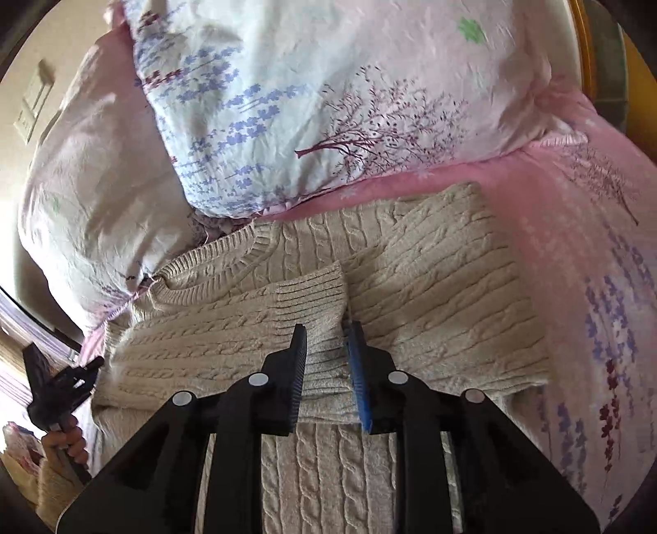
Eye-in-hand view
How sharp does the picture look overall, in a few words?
Fairly clear, slightly soft
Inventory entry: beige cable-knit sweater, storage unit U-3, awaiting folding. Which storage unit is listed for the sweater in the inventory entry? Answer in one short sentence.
The sweater is listed under storage unit U-3.
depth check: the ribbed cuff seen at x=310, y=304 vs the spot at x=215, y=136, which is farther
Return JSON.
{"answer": "spot at x=215, y=136"}
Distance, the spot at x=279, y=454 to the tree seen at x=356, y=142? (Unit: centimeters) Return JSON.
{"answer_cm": 22.8}
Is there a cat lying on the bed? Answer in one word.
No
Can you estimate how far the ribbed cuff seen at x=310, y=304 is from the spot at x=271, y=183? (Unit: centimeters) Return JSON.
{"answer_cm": 12.1}
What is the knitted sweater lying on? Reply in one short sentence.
The sweater is lying on a bed with pink floral bedding.
